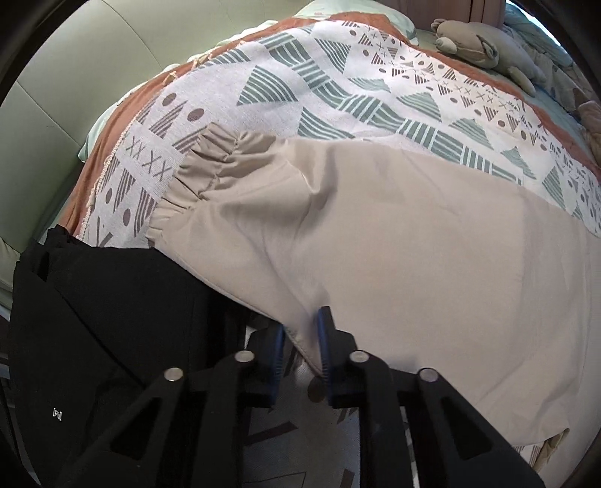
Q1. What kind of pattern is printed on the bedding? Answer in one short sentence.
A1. It has a geometric print of striped triangles, dots and small crosses.

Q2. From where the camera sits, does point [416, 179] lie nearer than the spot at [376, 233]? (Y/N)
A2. N

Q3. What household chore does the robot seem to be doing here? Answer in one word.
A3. Folding

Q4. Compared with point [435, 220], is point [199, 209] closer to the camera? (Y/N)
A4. Y

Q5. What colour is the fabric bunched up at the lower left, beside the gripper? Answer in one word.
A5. Black

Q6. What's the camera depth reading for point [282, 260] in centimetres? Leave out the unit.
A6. 13.4

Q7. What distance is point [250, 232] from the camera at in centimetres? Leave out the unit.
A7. 13.2

